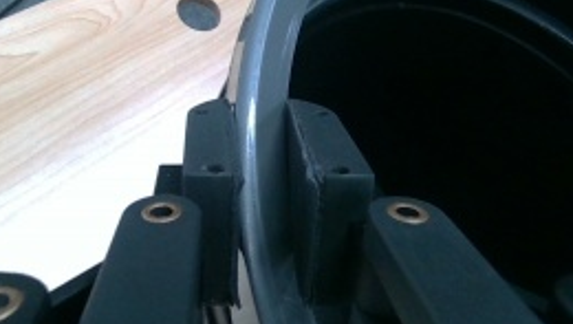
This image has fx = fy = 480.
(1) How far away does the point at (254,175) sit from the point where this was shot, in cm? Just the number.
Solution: 9.4
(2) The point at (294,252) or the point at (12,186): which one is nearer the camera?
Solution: point at (294,252)
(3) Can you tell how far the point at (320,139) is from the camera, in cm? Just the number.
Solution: 9.0
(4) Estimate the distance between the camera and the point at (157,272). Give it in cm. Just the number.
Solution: 6.1
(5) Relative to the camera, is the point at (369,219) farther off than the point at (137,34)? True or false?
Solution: False.
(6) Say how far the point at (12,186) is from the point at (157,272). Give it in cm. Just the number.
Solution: 37.0
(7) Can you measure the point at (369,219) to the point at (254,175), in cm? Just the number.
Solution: 2.7
